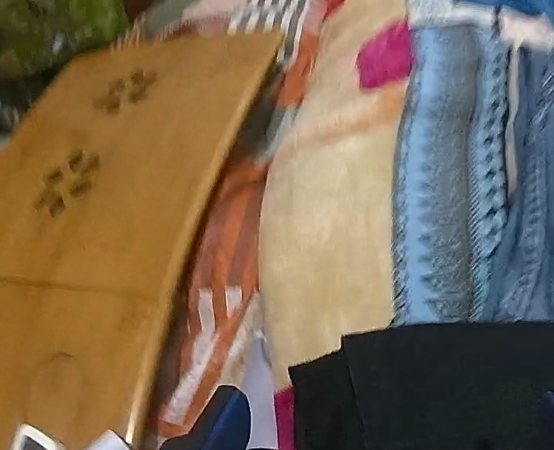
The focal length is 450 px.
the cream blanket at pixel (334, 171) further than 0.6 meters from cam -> No.
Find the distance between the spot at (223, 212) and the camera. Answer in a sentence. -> The spot at (223, 212) has a depth from the camera of 0.366 meters.
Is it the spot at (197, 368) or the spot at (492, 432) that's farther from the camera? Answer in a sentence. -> Of the spot at (197, 368) and the spot at (492, 432), the camera is farther from the spot at (197, 368).
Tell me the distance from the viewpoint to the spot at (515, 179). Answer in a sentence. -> The spot at (515, 179) has a depth from the camera of 0.267 meters.
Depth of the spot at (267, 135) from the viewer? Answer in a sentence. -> The spot at (267, 135) is at a depth of 0.477 meters.
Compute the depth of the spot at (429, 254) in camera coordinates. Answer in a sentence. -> In camera coordinates, the spot at (429, 254) has a depth of 0.246 meters.
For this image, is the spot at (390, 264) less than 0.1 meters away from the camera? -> No.
